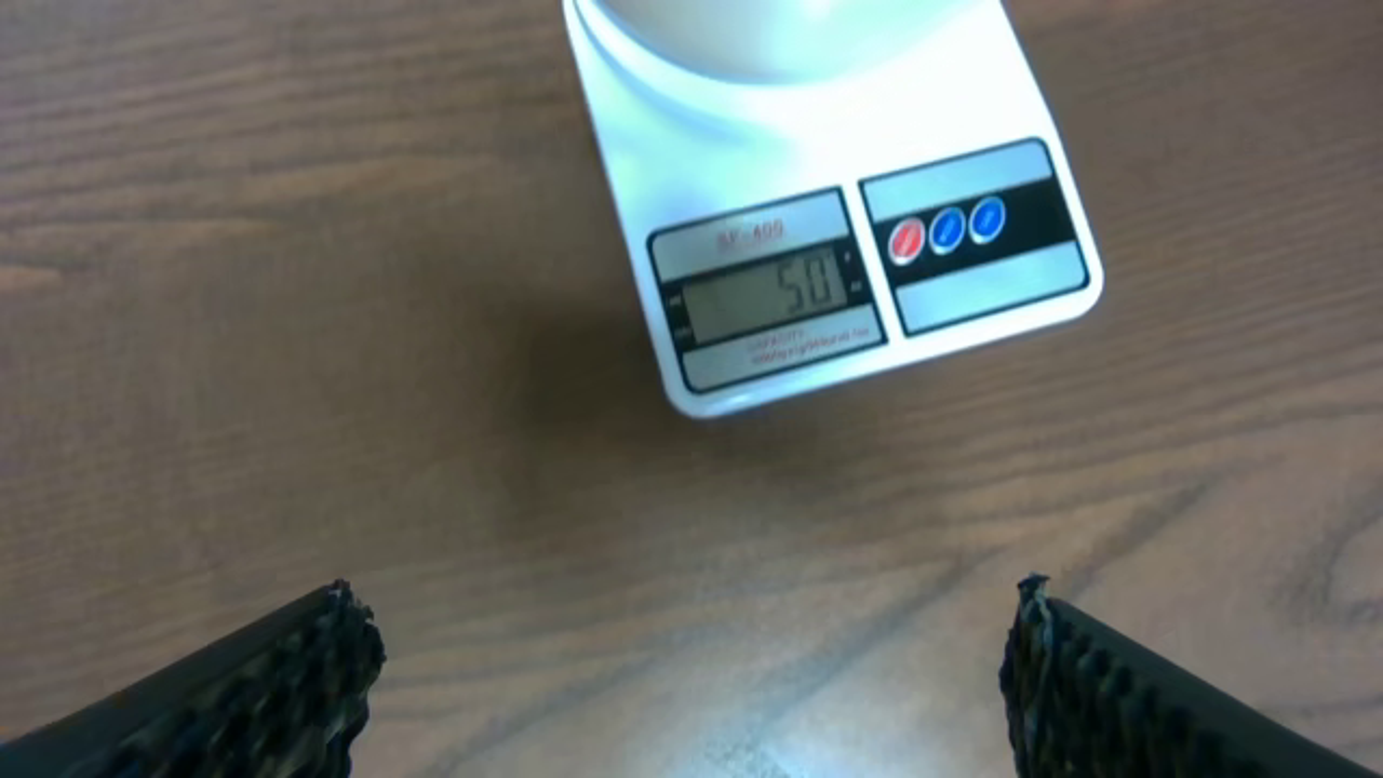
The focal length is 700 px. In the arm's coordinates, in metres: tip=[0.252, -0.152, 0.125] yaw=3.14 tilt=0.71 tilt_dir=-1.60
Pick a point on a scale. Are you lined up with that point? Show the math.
Scale: at (852, 215)
Where the gripper would land, going straight down: (683, 601)
Offset right in the picture ~ 0.054 m
Offset up in the picture ~ 0.123 m
Picture right, in the arm's axes = (cos(yaw), sin(yaw)) = (cos(3.14), sin(3.14)) = (-1.000, 0.002)
Picture up, in the arm's axes = (-sin(yaw), cos(yaw)) = (-0.002, -1.000)
Move = offset right * picture right + offset up * picture up = 0.054 * (-1.000, 0.002) + 0.123 * (-0.002, -1.000) = (-0.054, -0.123) m
Target = tip + move = (0.252, -0.152) + (-0.054, -0.123) = (0.198, -0.275) m
Length of the move = sqrt((-0.054)**2 + (-0.123)**2) = 0.134 m
Lined up (within 0.02 m)? 0.134 >= 0.02, so no
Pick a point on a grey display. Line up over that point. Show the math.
Grey display: at (785, 290)
Where the gripper would land, going straight down: (683, 601)
Offset right in the picture ~ 0.031 m
Offset up in the picture ~ 0.097 m
Picture right, in the arm's axes = (cos(yaw), sin(yaw)) = (cos(3.14), sin(3.14)) = (-1.000, 0.002)
Picture up, in the arm's axes = (-sin(yaw), cos(yaw)) = (-0.002, -1.000)
Move = offset right * picture right + offset up * picture up = 0.031 * (-1.000, 0.002) + 0.097 * (-0.002, -1.000) = (-0.031, -0.097) m
Target = tip + move = (0.252, -0.152) + (-0.031, -0.097) = (0.221, -0.249) m
Length of the move = sqrt((-0.031)**2 + (-0.097)**2) = 0.102 m
Lined up before moving (within 0.02 m)? 0.102 >= 0.02, so no
